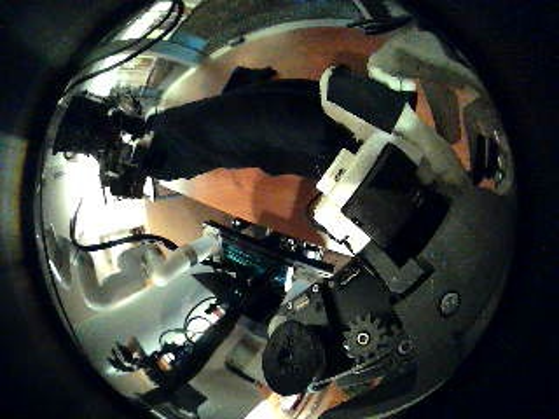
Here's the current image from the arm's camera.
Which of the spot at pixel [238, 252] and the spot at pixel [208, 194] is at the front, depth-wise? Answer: The spot at pixel [208, 194].
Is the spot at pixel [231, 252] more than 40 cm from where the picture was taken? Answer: Yes.
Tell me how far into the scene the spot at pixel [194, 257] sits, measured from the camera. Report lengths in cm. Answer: 46.3 cm.
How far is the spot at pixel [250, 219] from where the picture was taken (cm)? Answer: 38.6 cm.
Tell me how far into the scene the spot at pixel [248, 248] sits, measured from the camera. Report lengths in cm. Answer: 49.7 cm.
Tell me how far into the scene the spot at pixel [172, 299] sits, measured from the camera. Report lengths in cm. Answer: 54.9 cm.
